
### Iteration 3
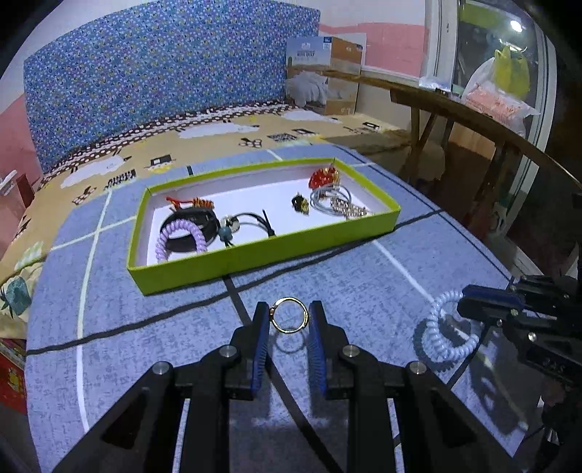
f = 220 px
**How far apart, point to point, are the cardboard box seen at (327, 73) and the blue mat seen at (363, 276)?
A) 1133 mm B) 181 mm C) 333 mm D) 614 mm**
D


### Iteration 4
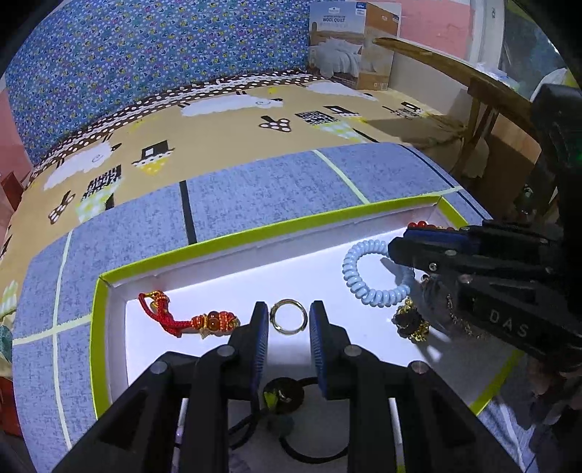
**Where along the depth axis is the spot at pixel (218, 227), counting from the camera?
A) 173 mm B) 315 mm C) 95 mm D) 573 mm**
A

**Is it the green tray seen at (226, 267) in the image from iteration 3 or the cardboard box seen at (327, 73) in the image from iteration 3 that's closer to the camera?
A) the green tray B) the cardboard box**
A

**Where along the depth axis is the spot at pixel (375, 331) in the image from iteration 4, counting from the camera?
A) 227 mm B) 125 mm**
B

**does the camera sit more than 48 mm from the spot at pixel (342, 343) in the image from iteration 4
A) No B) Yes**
B

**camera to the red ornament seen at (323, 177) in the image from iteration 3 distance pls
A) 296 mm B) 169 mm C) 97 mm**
A

